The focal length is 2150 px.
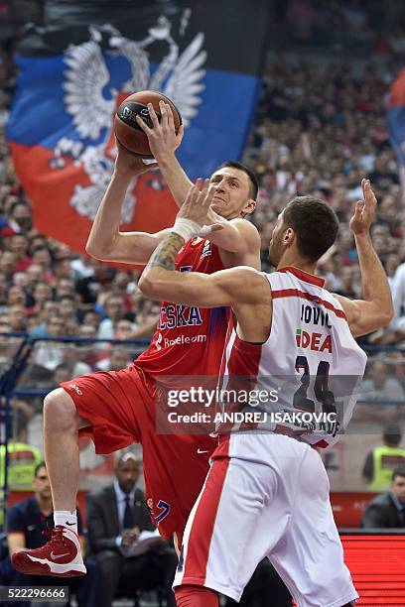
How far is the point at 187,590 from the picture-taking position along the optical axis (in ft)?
27.7

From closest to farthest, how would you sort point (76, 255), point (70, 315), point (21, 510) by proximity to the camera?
point (21, 510) < point (70, 315) < point (76, 255)

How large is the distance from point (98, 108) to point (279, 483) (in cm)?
1314

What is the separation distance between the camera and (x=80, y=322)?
21.5 metres

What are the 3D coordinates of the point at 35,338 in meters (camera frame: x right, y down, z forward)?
(-1.26, 0.27, 16.25)

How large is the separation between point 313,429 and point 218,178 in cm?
245

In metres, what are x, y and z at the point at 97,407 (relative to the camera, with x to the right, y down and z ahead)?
(-0.51, 0.50, 10.38)

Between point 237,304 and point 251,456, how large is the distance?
0.62 m

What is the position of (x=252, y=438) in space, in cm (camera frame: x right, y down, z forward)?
(21, 56, 881)

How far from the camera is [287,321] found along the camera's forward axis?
350 inches

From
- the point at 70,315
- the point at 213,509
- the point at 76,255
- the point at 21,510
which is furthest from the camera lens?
the point at 76,255

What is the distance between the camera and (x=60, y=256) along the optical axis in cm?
2470

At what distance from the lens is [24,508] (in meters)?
16.1

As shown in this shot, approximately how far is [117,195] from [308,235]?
1.61 m

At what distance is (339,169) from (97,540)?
2233 centimetres

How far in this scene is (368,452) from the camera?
18.0 m

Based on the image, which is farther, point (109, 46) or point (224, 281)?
point (109, 46)

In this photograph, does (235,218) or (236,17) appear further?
(236,17)

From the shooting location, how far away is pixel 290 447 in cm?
880

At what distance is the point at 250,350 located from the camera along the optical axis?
8.86 meters

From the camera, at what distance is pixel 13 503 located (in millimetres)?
17167

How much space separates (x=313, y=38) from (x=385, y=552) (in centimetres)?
3955

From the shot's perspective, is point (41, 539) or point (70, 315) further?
point (70, 315)
